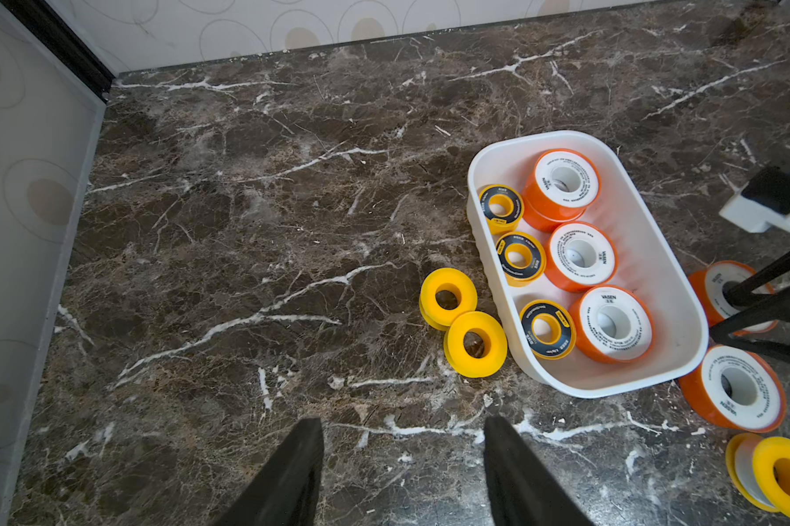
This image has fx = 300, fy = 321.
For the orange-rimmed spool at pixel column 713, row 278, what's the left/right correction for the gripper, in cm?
That's 32.7 cm right.
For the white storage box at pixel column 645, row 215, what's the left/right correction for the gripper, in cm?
That's 23.8 cm right.
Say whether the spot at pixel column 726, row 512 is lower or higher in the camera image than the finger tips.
The spot at pixel column 726, row 512 is lower in the camera image.
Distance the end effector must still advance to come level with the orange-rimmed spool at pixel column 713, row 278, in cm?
20.7 cm more.
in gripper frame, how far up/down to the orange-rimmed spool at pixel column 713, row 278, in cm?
You'd move 6.5 cm down.
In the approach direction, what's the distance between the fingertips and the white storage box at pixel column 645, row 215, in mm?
Around 215 mm to go.
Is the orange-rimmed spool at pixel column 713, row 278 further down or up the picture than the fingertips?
In the picture, the orange-rimmed spool at pixel column 713, row 278 appears further up.
